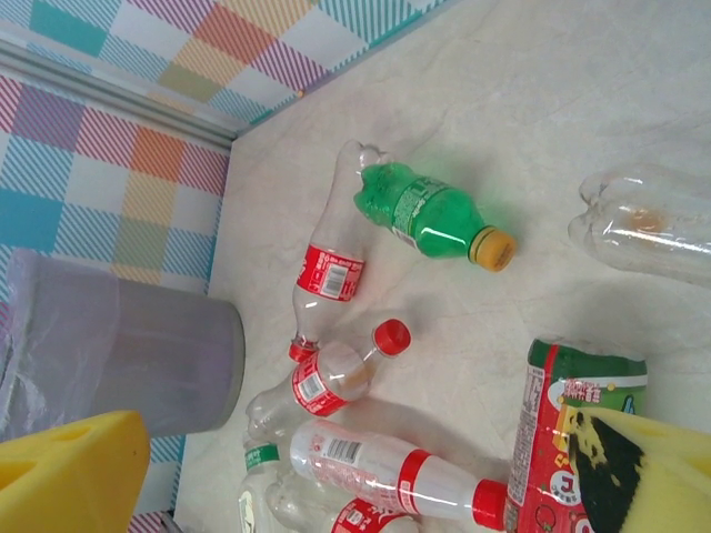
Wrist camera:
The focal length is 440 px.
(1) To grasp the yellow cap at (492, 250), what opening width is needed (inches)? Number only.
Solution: 1.2
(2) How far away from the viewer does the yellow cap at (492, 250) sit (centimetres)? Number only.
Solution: 31.6
